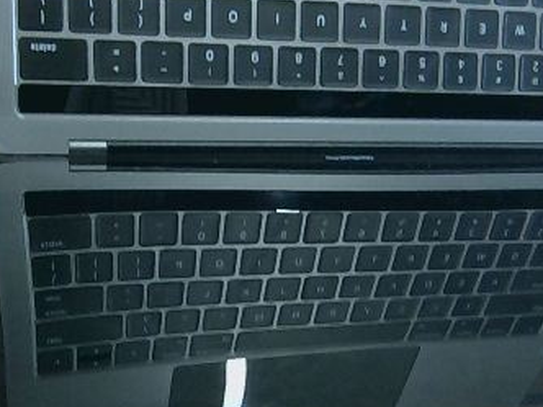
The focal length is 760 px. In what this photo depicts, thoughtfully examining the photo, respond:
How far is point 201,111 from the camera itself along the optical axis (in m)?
0.310

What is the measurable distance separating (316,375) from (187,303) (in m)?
0.044

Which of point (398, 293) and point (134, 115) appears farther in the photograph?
point (134, 115)

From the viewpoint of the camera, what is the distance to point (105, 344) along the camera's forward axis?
0.146 meters

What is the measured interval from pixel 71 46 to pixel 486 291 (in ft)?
0.600

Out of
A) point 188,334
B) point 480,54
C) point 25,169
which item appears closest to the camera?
point 188,334

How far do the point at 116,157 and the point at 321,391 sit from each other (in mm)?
190

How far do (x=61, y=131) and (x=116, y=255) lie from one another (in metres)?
0.108

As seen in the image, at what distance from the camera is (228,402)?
0.412 ft

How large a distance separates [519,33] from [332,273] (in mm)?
201

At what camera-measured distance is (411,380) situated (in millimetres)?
139

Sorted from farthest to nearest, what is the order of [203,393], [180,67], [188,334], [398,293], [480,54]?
[480,54] > [180,67] > [398,293] > [188,334] > [203,393]

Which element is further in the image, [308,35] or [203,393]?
[308,35]

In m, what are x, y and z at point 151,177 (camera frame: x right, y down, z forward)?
(-0.046, -0.010, 0.292)

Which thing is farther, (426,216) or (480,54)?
(480,54)

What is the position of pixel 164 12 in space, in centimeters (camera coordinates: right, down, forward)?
(-4.3, -7.6, 30.3)

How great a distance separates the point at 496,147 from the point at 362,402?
248 mm

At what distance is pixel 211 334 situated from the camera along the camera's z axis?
0.156 meters

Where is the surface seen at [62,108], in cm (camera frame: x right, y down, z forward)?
(-8.1, -3.7, 29.2)

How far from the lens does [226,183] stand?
293mm

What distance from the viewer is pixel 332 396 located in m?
0.131

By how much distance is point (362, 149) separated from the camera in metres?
0.333

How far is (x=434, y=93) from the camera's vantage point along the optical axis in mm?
342
